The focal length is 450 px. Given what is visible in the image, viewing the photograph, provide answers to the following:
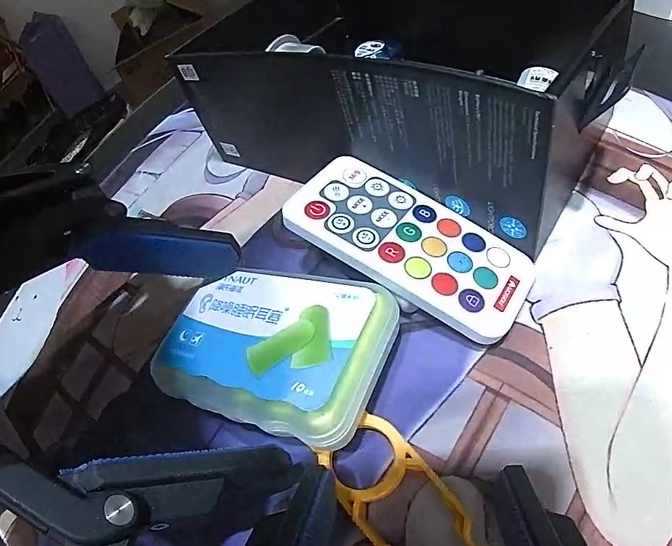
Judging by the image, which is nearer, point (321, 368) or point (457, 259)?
point (321, 368)

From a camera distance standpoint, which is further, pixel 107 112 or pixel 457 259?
pixel 107 112

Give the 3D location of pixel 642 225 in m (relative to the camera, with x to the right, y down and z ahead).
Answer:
(0.120, -0.025, 0.149)

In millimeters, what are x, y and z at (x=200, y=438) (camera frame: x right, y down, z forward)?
(-51, 57, 148)

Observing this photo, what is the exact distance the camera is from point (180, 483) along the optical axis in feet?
0.296

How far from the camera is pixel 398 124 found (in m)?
0.139

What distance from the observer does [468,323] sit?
0.129 meters

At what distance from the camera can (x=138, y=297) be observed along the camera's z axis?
19.9 centimetres

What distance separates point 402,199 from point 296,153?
60 mm

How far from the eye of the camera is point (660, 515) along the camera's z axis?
90mm

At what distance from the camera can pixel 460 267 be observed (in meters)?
0.140

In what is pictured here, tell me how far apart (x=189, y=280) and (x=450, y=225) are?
0.115 m

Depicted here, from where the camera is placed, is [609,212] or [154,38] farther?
[154,38]

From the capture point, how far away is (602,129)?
0.573ft

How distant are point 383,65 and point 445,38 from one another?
5.08 inches

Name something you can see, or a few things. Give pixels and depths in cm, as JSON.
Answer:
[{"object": "pale green earplug case", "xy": [278, 351], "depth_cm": 12.8}, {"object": "yellow plastic clip", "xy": [396, 478], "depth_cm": 12.1}, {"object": "black organiser box", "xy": [394, 105], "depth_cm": 13.3}]

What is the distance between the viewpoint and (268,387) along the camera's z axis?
0.123 meters
